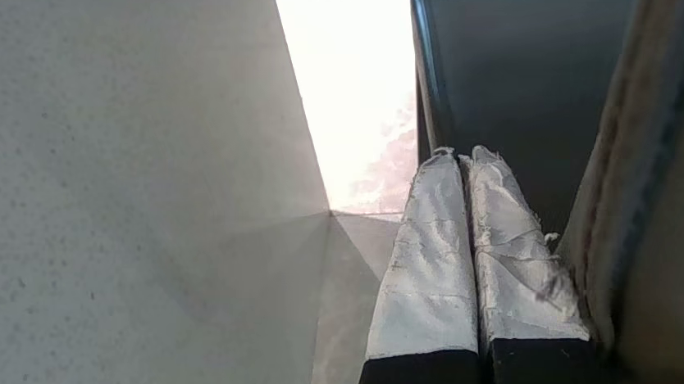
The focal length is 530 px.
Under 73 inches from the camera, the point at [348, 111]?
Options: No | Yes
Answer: Yes
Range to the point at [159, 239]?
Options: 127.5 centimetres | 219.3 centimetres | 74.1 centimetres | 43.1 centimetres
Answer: 43.1 centimetres
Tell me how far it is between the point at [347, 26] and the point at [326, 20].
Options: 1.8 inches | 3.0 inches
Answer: 3.0 inches
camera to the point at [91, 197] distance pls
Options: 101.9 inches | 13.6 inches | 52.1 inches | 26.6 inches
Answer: 13.6 inches
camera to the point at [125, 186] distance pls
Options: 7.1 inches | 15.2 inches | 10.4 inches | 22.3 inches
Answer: 15.2 inches
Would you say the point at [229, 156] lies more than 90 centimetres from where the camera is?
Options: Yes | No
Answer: No
